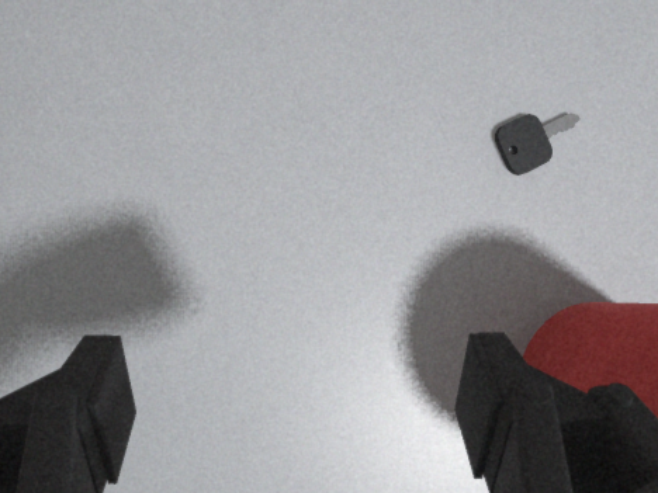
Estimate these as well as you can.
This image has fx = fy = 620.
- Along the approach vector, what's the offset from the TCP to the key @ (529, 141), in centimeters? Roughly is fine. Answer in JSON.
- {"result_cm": 14}
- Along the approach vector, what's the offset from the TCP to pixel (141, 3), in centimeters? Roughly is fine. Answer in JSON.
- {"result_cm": 14}
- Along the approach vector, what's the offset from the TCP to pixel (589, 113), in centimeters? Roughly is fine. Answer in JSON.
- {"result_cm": 16}
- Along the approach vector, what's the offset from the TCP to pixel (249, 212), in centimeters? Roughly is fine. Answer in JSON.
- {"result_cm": 10}
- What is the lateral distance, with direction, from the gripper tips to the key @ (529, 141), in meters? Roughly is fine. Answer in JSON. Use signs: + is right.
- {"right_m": 0.10}
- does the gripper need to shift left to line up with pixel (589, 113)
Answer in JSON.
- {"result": false}
